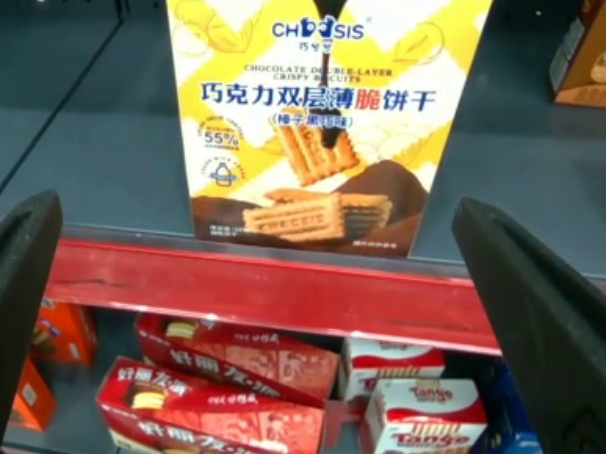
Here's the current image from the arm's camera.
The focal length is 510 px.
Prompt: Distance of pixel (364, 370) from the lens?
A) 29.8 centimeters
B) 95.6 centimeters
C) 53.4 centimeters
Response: C)

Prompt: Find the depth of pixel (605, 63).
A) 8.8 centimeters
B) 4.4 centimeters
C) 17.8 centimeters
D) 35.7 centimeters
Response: D)

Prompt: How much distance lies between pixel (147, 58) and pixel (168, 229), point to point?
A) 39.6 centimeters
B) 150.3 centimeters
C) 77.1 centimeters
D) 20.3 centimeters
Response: D)

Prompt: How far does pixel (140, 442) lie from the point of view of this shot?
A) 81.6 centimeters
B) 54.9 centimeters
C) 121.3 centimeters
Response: B)

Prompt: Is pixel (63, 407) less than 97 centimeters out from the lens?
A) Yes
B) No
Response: A)

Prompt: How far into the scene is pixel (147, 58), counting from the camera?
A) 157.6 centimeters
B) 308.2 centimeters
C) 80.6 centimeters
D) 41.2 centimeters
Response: D)

